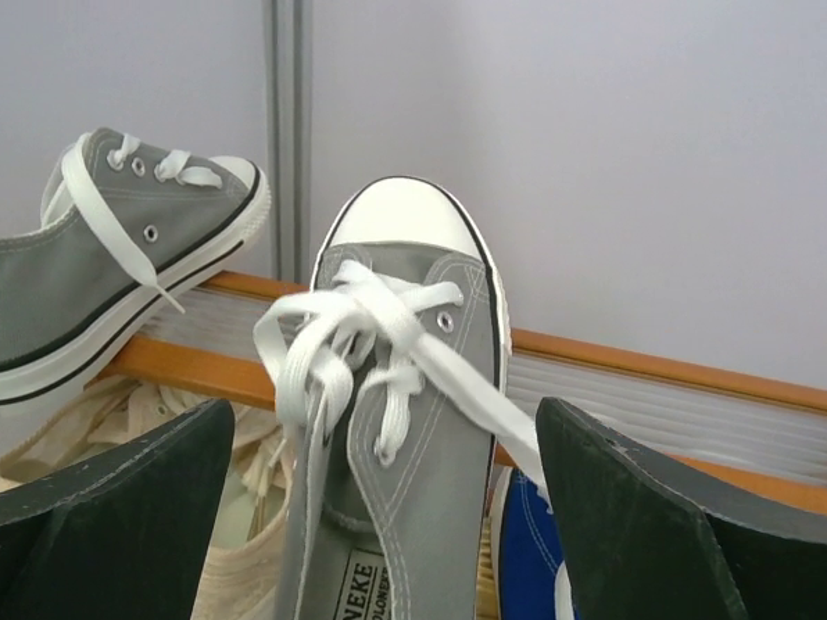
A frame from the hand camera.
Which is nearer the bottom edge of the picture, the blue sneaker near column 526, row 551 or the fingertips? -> the blue sneaker near column 526, row 551
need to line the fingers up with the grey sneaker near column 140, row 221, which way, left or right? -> left
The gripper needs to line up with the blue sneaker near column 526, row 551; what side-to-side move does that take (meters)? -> right by 0.073
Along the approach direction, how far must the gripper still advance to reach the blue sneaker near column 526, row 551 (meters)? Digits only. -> 0.019
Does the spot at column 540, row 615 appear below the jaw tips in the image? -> yes
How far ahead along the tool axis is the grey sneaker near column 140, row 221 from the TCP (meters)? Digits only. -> 0.128
